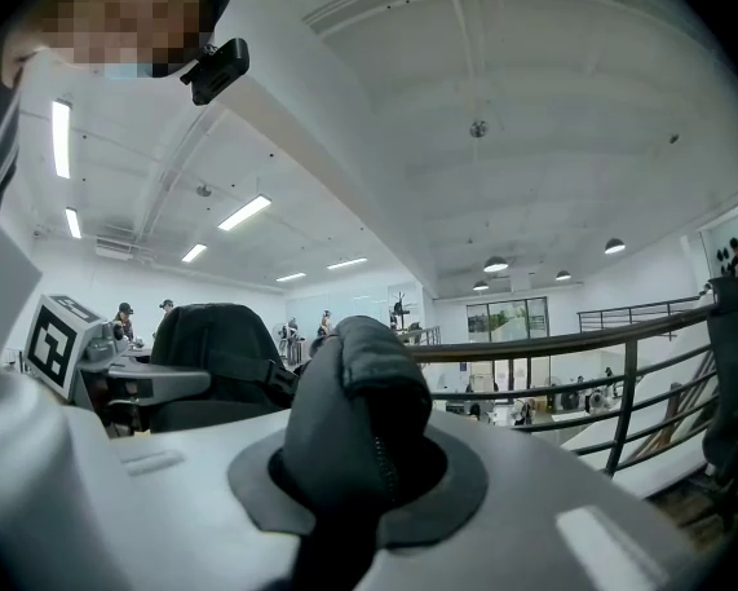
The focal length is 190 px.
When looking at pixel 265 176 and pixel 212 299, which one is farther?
pixel 212 299

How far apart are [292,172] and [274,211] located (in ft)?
4.33

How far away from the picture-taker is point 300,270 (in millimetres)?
6903

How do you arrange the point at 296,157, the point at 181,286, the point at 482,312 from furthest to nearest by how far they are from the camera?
the point at 482,312, the point at 181,286, the point at 296,157

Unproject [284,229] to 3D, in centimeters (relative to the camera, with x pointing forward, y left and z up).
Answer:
(476.8, 220.2, 175.6)

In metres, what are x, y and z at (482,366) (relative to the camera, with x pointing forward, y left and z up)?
(8.221, -5.396, -3.317)

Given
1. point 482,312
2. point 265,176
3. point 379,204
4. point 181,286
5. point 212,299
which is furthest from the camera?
point 482,312

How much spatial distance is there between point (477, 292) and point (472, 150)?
586.2 centimetres

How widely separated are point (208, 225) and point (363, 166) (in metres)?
4.63

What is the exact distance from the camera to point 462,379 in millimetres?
8188

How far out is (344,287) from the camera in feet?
21.60

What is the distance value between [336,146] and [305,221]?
3795 millimetres

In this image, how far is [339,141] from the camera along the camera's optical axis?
1.19 m

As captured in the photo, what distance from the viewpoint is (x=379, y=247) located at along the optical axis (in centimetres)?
608.1

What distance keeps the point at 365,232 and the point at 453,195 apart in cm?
254.8

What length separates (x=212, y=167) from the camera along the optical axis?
7.762 feet

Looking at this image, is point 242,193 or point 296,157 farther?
point 242,193

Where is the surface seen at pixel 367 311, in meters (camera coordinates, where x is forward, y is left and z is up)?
(6.209, 0.040, -0.497)

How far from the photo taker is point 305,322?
21.734ft

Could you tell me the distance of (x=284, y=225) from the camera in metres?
4.56

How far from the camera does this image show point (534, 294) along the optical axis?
21.363 feet

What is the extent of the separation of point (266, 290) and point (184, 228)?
3883 millimetres

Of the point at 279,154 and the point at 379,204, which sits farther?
the point at 279,154
